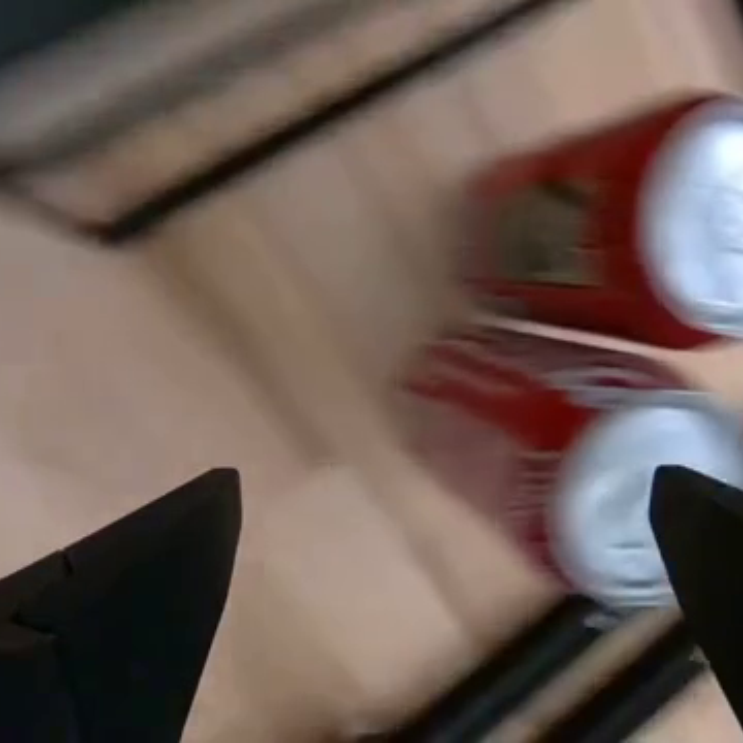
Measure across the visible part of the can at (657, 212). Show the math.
Physical span ~ 5.7 cm
Opposite edges: (657, 108), (657, 343)
Span in the image = 343 - 108 = 235 px
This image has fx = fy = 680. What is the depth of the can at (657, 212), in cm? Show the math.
Distance = focal length * physical span / span in the image = 680 * 5.7 / 235 = 16.5 cm
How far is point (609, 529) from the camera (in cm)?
16.1
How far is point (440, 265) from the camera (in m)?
0.266
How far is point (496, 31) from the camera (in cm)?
26.0
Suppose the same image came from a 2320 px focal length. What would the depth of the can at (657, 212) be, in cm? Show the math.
Distance = focal length * physical span / span in the image = 2320 * 5.7 / 235 = 56.3 cm
